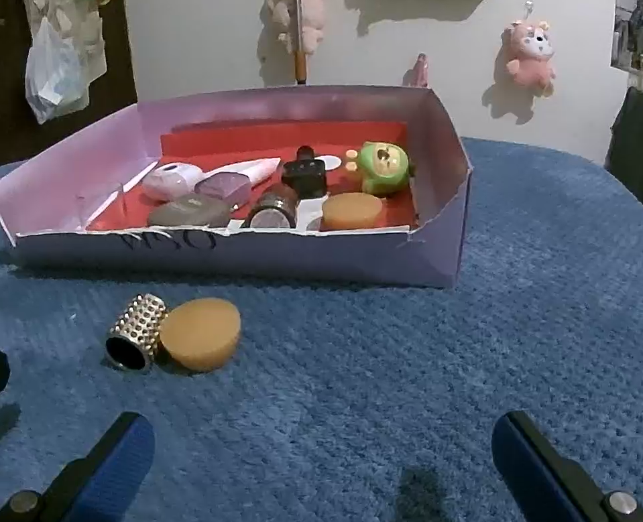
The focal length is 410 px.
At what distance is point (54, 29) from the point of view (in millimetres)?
860

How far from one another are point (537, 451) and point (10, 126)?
1.22 m

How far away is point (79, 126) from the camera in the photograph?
1126mm

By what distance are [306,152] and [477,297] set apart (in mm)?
211

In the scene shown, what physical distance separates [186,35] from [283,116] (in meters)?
1.20

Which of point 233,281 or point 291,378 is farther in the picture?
point 233,281

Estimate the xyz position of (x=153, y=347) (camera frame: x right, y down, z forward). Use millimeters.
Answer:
(-75, 38, 170)

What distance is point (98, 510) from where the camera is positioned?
0.225 feet

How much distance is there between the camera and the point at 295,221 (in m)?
0.25

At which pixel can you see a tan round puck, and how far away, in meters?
(199, 334), 0.171 meters

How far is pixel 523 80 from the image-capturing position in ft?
3.60

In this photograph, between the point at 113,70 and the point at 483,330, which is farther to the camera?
the point at 113,70

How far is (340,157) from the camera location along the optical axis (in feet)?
1.23

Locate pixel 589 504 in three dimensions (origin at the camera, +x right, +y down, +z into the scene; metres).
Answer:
(0.055, 0.048, 0.059)

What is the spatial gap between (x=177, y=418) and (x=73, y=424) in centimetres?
5.1

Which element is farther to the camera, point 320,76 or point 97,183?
point 320,76

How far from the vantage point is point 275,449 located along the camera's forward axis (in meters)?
0.14

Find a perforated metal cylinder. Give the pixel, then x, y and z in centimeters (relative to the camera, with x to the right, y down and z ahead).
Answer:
(136, 332), at (-8.1, 3.0, 16.5)

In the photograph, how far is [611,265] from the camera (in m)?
0.23
